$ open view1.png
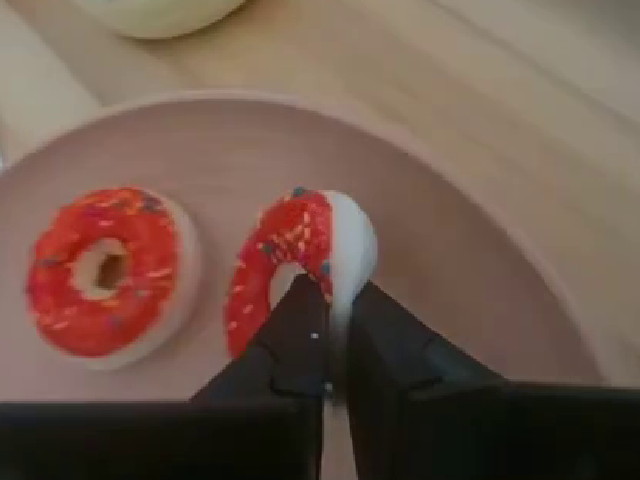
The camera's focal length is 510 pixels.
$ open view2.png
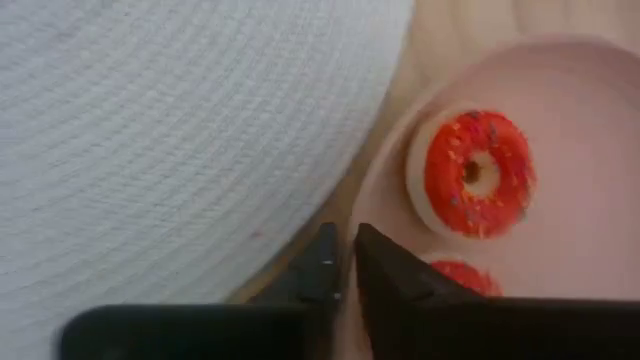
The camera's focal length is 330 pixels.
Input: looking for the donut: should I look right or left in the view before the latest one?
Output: Left
